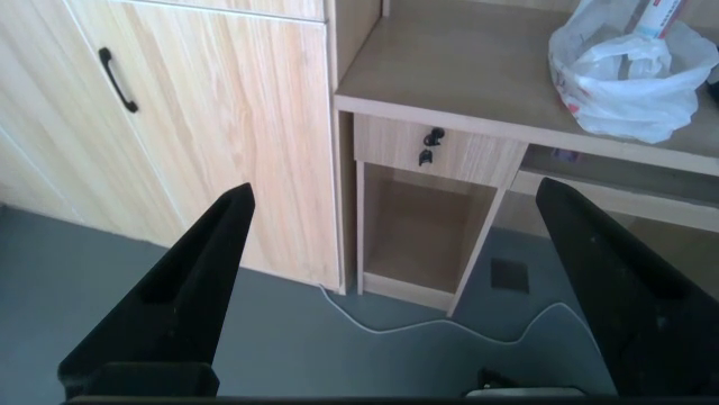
- Between the point at x=394, y=241 and the point at x=579, y=73, what's closest to the camera?
= point at x=579, y=73
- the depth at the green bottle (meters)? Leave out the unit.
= not visible
- bag visible?
= yes
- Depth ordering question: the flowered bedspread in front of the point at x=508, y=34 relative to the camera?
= not visible
- What is the Euclidean distance between the point at x=396, y=198 and the point at x=616, y=69 (meters)? Leave out the unit.
= 0.68
